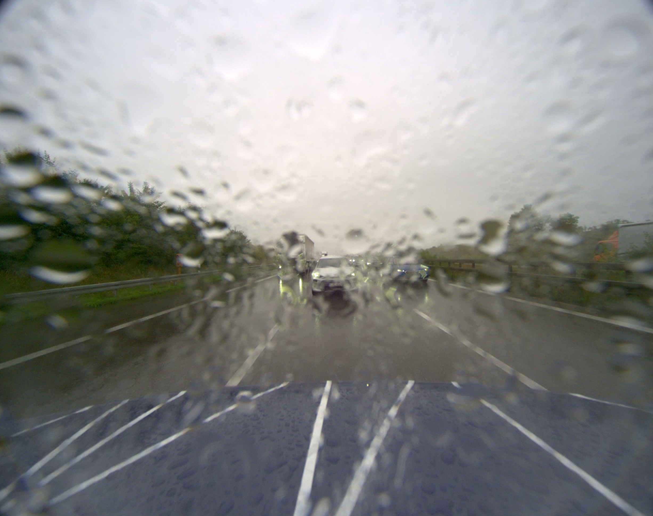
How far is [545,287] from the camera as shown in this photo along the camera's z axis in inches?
313

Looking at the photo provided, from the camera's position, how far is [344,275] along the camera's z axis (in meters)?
9.40

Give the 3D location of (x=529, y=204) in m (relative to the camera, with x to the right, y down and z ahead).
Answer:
(55.57, -14.46, 65.66)

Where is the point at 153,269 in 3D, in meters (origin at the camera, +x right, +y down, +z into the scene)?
(-12.89, 0.87, 18.40)

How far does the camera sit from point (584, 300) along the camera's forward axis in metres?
6.55

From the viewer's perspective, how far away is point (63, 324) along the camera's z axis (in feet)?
23.6

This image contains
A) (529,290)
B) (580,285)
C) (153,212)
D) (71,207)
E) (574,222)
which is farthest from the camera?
(574,222)

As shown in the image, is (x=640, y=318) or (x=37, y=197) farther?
(x=37, y=197)

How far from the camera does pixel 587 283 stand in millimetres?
6623

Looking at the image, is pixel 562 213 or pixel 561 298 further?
pixel 562 213

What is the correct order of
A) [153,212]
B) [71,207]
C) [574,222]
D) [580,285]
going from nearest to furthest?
[580,285] < [71,207] < [153,212] < [574,222]

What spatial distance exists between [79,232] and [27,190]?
2647 mm

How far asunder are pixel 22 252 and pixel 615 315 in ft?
69.6

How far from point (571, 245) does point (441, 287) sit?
124 ft

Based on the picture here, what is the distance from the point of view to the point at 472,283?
39.1 feet

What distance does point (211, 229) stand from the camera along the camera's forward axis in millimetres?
25965

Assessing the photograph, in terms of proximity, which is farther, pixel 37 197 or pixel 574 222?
pixel 574 222

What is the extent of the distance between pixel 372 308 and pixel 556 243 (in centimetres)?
4643

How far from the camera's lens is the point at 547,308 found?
690cm

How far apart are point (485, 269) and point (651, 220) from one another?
1512 inches

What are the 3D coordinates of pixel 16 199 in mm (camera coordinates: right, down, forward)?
(-13830, -2591, 11100)

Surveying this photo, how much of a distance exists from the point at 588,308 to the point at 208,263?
28017mm

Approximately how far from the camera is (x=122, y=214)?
14931 millimetres
